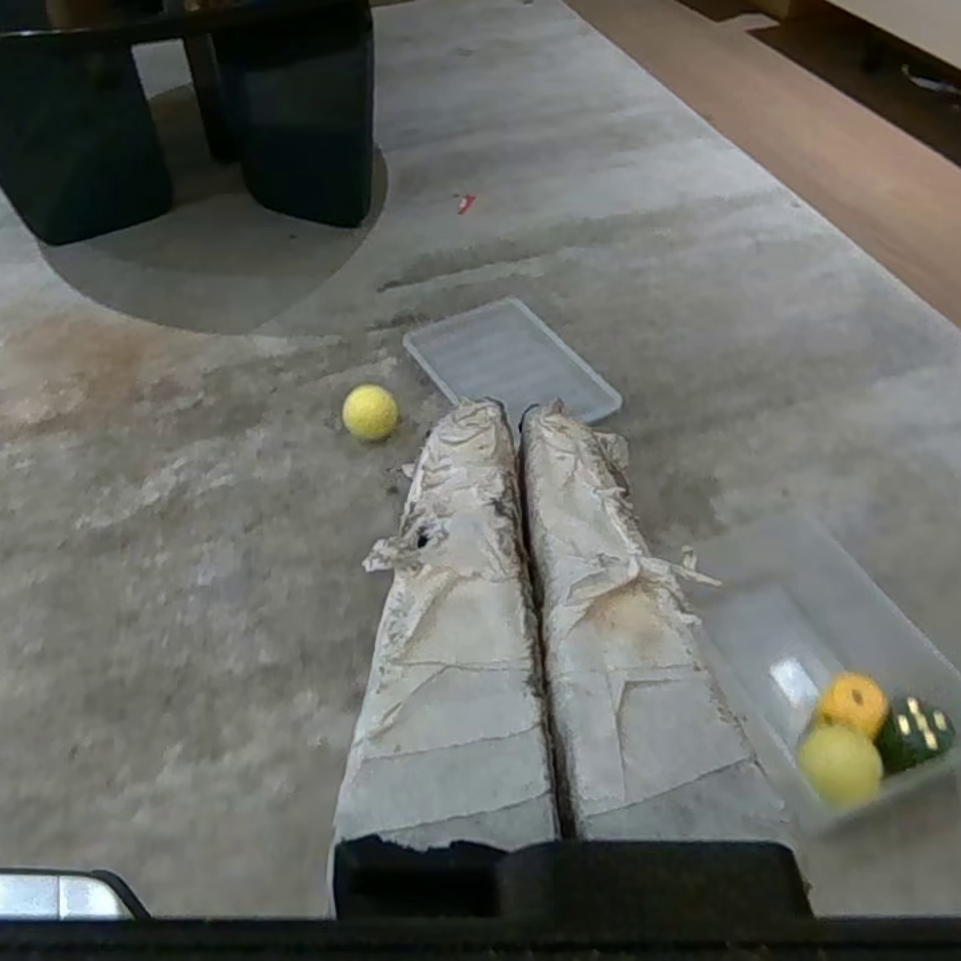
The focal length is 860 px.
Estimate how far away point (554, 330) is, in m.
1.188
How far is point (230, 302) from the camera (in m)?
1.281
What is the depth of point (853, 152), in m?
1.498
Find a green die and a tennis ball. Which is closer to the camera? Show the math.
Green die: pixel (913, 738), depth: about 70.4 cm
Tennis ball: pixel (367, 409), depth: about 101.7 cm
Comparison: 70.4 < 101.7
Closer: green die
